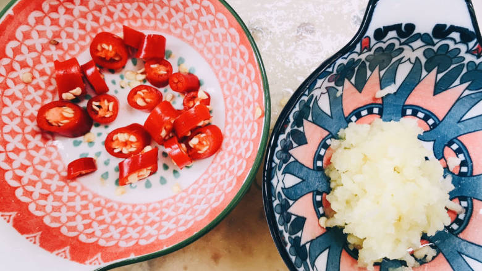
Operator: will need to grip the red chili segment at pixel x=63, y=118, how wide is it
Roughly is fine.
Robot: approx. 1cm
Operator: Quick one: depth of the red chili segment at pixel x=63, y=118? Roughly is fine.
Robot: approx. 14cm
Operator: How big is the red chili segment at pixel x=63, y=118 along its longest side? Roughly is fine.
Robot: approx. 2cm
